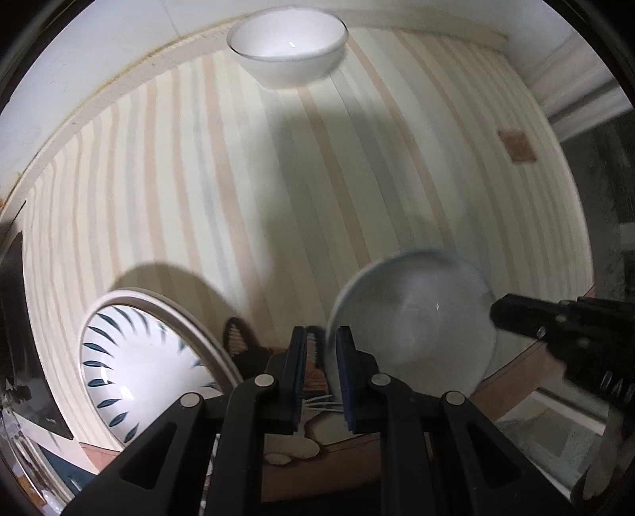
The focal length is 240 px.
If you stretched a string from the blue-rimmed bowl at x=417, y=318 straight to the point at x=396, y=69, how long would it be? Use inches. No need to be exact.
Approx. 11 in.
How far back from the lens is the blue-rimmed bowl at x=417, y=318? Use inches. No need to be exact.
Approx. 6 in.
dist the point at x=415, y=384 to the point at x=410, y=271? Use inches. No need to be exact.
Approx. 3 in.
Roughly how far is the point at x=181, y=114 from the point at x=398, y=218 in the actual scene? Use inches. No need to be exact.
Approx. 10 in.
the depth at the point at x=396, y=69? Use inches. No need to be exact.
Approx. 8 in.
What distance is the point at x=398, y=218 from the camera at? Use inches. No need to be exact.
Approx. 8 in.
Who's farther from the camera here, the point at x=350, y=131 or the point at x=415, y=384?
The point at x=350, y=131.
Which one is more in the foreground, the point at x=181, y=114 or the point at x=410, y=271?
The point at x=410, y=271.
